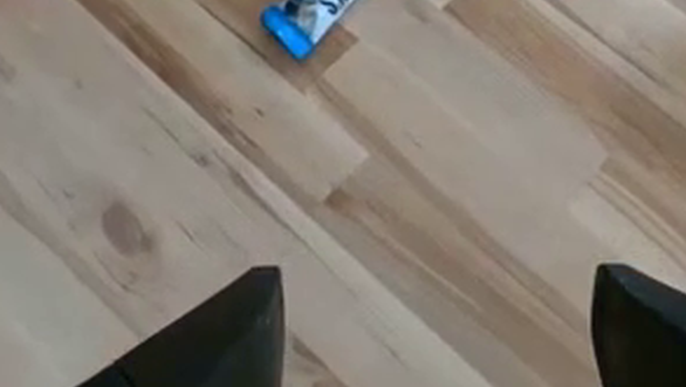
Which is farther from the spot the photo was taken from, pixel 64,111 or pixel 495,362? Tell me briefly.
That's pixel 64,111.
Which object lies further away from the lens, pixel 483,385 or pixel 64,123? Tell me briefly.
Probably pixel 64,123.
If I'm looking through this camera, how far away is pixel 612,102 in cm? Tell me briefly.
Approximately 38.5 cm.
How far does the camera sit from pixel 593,66 in cm? Tell me briefly.
39.2 cm from the camera.
